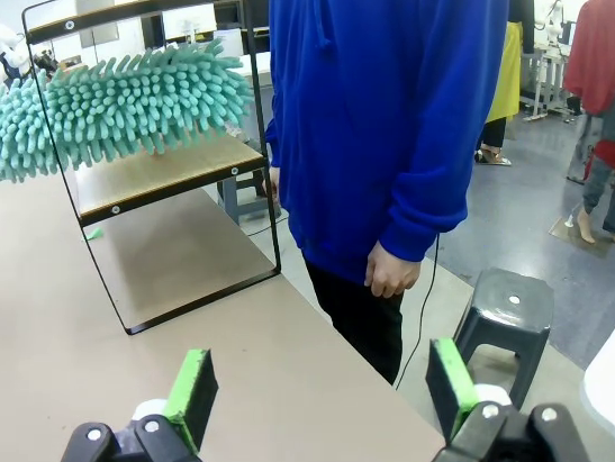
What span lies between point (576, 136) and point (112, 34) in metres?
6.082

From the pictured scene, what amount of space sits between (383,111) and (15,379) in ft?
1.841

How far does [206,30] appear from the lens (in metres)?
4.785

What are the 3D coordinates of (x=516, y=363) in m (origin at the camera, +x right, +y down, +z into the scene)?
(0.753, 0.474, 1.265)

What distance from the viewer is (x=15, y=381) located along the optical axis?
14.33 inches

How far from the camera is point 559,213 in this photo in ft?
7.248

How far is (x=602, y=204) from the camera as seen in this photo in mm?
2262

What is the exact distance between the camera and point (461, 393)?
0.104 meters

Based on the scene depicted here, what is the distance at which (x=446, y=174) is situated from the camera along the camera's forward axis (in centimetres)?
46.9

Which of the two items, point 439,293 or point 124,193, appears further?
point 439,293

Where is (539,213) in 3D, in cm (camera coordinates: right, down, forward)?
(144.1, -11.7, 223.3)

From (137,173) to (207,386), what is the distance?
1.144ft

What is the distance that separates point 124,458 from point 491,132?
3177mm

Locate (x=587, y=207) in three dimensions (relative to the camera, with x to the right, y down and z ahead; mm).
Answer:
(1584, -140, 1903)

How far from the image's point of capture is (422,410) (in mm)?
1105

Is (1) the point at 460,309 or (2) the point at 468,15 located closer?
(2) the point at 468,15

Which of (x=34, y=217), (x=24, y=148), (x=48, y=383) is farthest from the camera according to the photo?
(x=34, y=217)

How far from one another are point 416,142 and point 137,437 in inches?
18.53

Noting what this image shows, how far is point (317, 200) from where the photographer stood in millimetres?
624

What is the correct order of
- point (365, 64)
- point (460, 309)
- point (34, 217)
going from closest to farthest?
1. point (365, 64)
2. point (34, 217)
3. point (460, 309)

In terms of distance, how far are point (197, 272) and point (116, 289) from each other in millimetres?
117

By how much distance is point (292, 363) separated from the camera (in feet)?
1.303

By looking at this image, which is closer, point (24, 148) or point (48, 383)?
point (24, 148)
